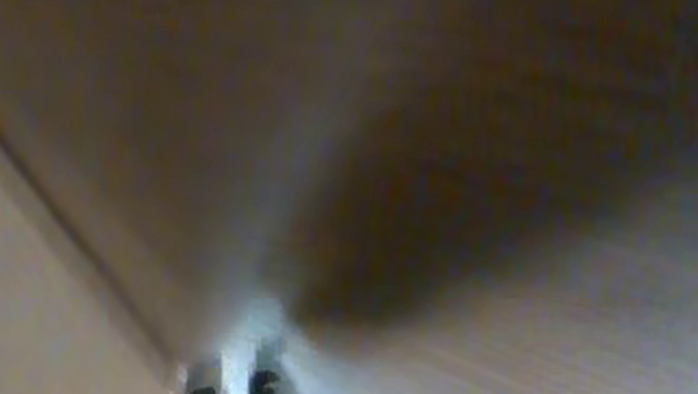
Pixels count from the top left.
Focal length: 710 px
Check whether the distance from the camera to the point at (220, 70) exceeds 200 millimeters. No
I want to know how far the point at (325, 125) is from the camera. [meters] Approximately 0.069 meters
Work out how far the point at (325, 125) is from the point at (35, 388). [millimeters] Approximately 79 millimeters
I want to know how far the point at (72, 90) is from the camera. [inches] Approximately 3.4 inches
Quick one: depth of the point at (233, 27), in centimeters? Approximately 6.6 centimeters
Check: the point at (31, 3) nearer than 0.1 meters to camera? Yes
